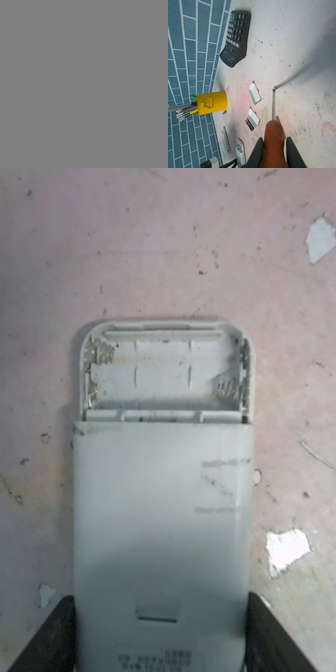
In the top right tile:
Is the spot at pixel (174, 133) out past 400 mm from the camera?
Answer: yes
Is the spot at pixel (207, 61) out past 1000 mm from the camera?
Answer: no
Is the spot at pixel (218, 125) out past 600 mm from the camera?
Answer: yes
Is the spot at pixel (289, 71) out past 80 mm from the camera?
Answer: yes
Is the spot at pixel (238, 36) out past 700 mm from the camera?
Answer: no
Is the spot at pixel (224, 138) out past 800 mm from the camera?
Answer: no
